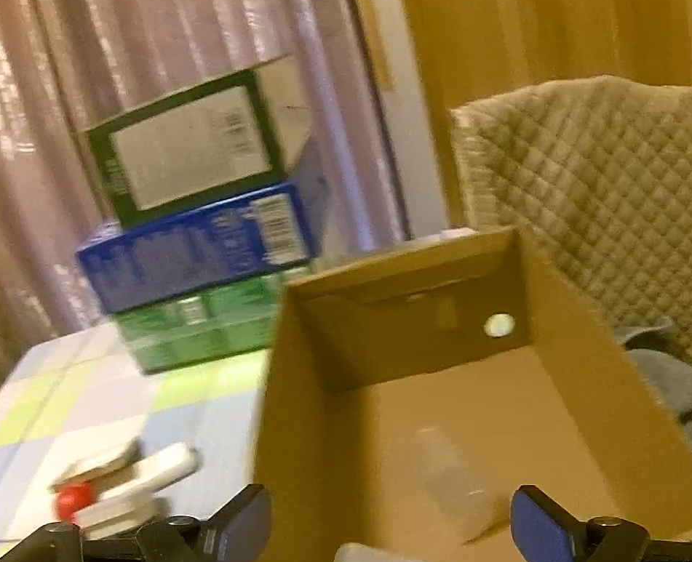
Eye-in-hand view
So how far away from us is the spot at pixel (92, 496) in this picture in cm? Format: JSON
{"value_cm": 44.7}
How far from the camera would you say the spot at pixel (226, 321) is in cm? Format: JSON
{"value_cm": 62.3}
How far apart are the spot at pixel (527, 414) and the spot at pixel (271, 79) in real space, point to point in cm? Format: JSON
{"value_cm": 42.0}
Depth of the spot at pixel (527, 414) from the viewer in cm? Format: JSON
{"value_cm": 42.9}
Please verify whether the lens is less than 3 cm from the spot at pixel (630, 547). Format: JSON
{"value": false}
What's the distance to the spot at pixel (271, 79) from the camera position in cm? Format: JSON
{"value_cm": 55.4}
